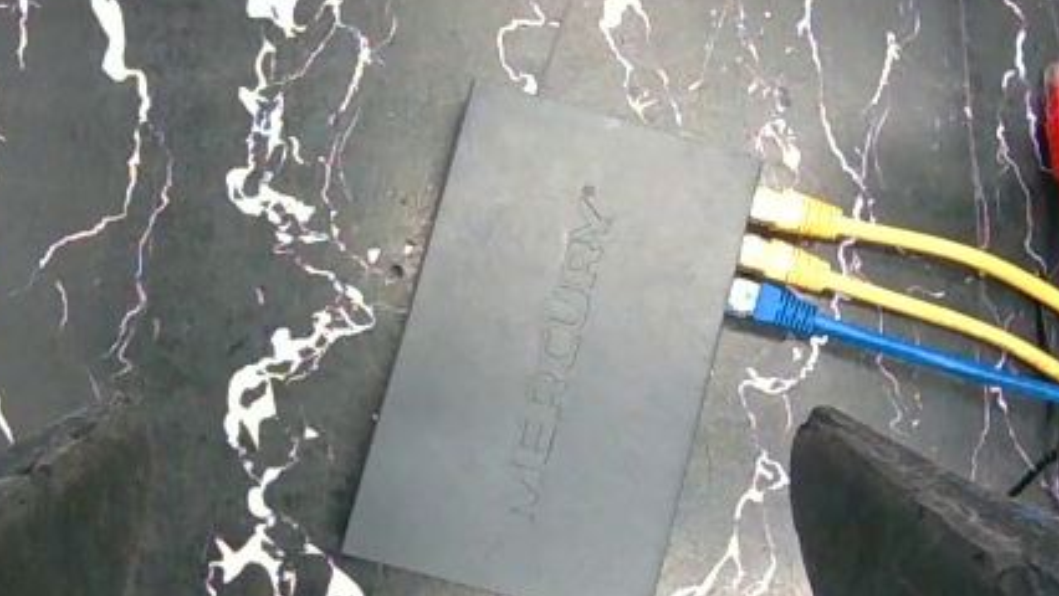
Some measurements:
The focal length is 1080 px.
(1) Pulling a string tight with the switch as the anchor and the blue plug as the far end, which way does it stretch in the image, left or right?
A) left
B) right
Solution: B) right
(2) Is a leftward move in the image the correct choice for getting from the blue plug to the switch?
A) no
B) yes
Solution: B) yes
